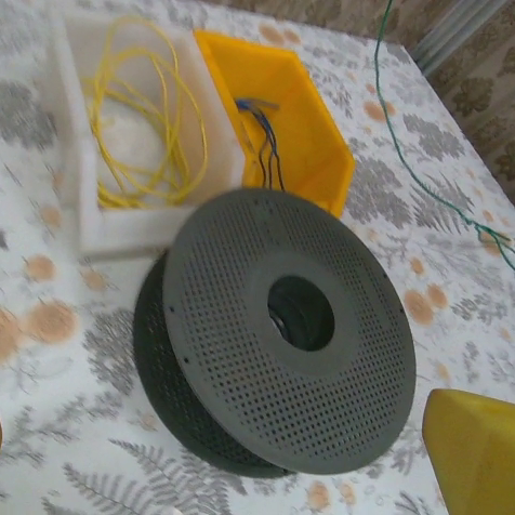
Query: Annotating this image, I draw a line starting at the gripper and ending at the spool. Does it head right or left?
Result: right
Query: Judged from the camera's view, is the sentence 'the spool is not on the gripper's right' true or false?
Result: false
